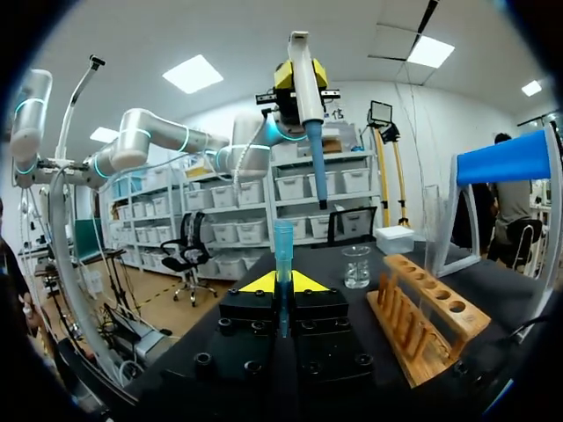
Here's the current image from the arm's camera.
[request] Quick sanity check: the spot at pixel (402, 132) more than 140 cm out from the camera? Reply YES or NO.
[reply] YES
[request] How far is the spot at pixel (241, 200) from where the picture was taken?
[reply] The spot at pixel (241, 200) has a depth from the camera of 2.00 m.
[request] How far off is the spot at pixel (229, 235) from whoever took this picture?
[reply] The range from the camera to the spot at pixel (229, 235) is 2.02 m.
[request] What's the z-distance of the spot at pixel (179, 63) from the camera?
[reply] The spot at pixel (179, 63) is at a depth of 1.38 m.
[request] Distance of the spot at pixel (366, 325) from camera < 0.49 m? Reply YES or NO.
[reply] YES
